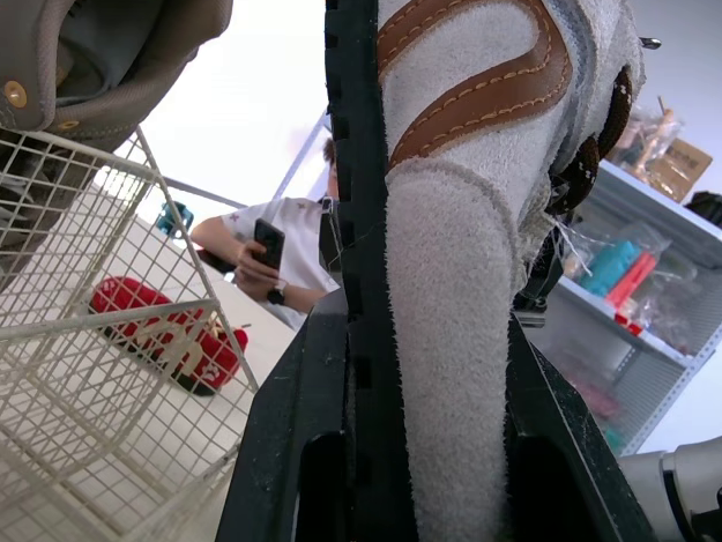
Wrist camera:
Query: Estimate, in the real 3D scene, the distance from pixel (352, 395) to pixel (556, 53). In metres, please.
Result: 0.063
Query: How far back from the lens is pixel (108, 462)? In metres, please.
Result: 0.295
Query: Find the distance between pixel (426, 140) and the camera. In metres, please.
Result: 0.068
Query: Looking at this photo, is pixel (14, 379) or pixel (352, 395) farther from where the picture was taken?
Result: pixel (14, 379)
Query: From where the camera stands, is pixel (102, 515) or pixel (556, 53) closer?
Result: pixel (556, 53)
Query: How far into the scene is pixel (555, 26), counting from the camera? In metres, please.
Result: 0.076
